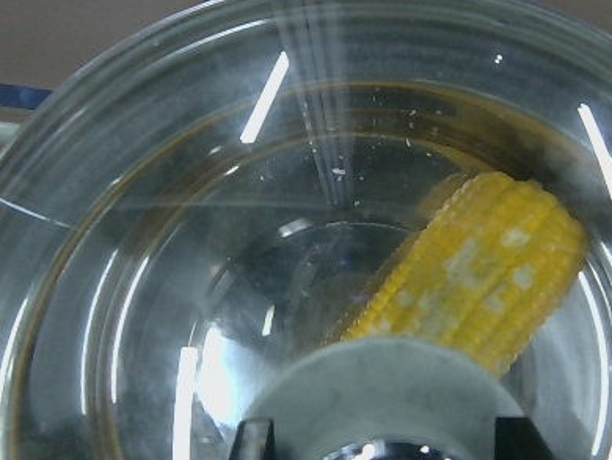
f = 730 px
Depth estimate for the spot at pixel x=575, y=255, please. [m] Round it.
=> Around 0.23 meters.
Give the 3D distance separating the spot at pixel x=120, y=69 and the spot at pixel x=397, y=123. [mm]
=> Around 88 millimeters.
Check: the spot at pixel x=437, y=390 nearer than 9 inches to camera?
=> Yes.
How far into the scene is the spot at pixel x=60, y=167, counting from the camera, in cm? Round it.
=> Around 20 centimeters.
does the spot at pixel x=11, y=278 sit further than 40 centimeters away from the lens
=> No.
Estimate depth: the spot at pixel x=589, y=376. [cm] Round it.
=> Around 26 centimeters.
